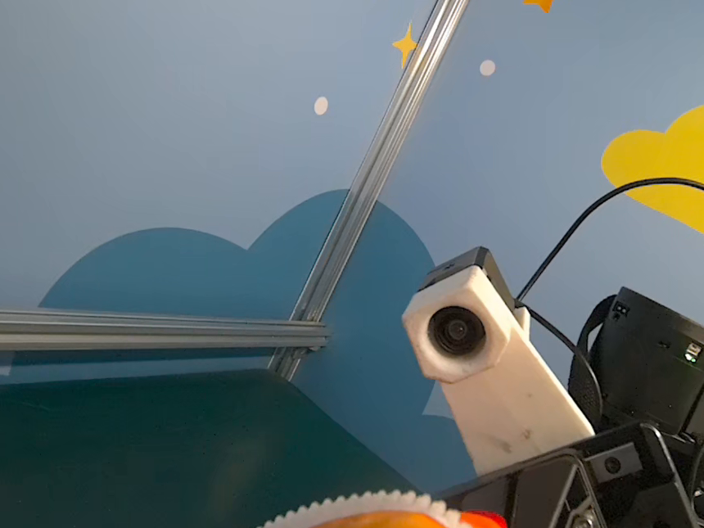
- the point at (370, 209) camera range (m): 0.922
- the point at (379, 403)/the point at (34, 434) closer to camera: point at (34, 434)
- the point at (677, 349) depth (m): 0.247
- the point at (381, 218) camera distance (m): 0.917
